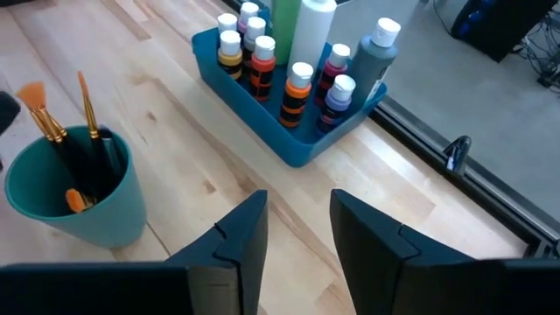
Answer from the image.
does moving the green cup to the red-orange bottle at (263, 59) mean bringing it closer to the camera or farther from the camera?
A: farther
B: closer
Answer: A
Tell me if the red-orange bottle is up or down from the tray at (296, 143) in this photo.
A: down
B: up
Answer: B
left or right: which way does the green cup go to reach the tray at (296, 143)?
A: right
B: left
Answer: A
Find the green cup in the image. Is the red-orange bottle to the right or left of it?
A: right
B: left
Answer: A
